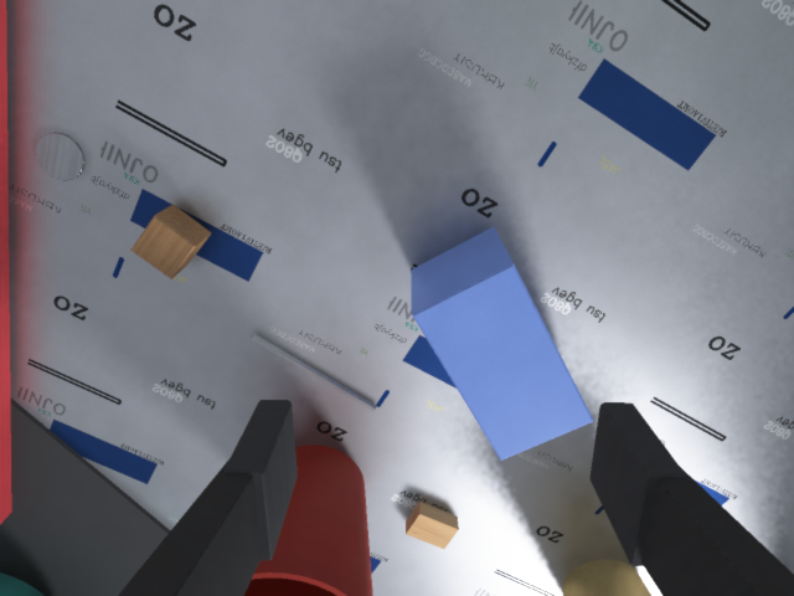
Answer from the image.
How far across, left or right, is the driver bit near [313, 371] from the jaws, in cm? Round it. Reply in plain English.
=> About 6 cm to the left.
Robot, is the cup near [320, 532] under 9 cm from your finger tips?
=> No.
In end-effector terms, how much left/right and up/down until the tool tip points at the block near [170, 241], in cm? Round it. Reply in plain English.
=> Just 12 cm to the left and 3 cm up.
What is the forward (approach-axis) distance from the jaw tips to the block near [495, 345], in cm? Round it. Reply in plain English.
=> 8 cm or so.
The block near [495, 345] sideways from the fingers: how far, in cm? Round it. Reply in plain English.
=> 3 cm to the right, approximately.
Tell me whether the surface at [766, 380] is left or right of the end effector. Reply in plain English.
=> Pretty sure it's right.
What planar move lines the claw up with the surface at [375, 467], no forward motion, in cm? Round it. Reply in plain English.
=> About 3 cm to the left and 12 cm down.
